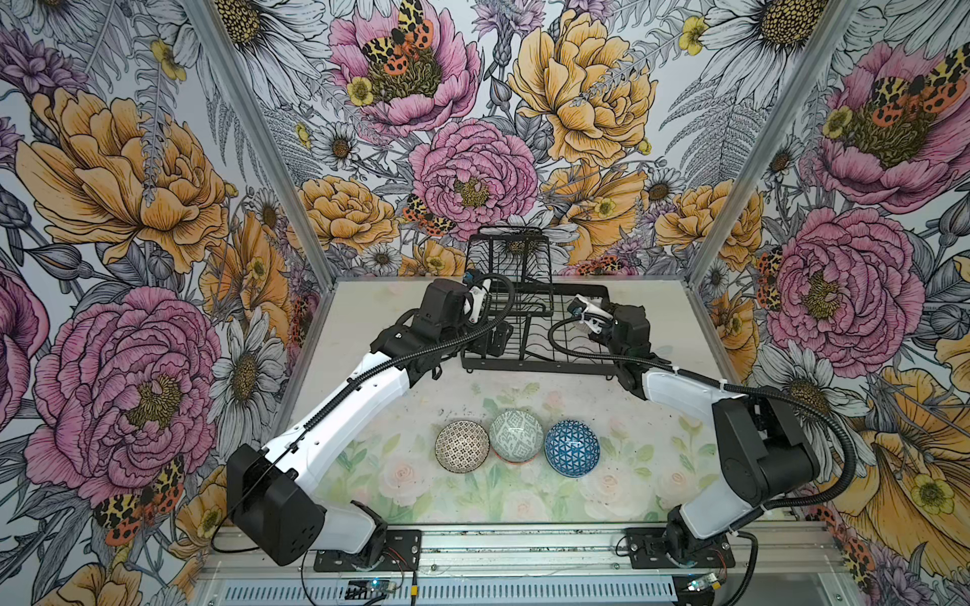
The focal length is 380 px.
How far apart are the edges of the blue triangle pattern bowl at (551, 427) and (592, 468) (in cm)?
11.9
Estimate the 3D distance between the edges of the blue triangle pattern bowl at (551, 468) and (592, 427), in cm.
12.7
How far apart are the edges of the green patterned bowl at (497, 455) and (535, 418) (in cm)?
11.6
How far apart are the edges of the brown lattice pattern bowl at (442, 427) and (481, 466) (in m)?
0.122
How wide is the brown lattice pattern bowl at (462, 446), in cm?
11.9
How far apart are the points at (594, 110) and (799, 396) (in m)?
0.793
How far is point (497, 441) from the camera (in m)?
0.862
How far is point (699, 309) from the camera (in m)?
1.212
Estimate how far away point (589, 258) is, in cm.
122.8
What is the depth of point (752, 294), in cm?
100.7
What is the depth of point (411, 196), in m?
1.051
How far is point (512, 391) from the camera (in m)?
0.982
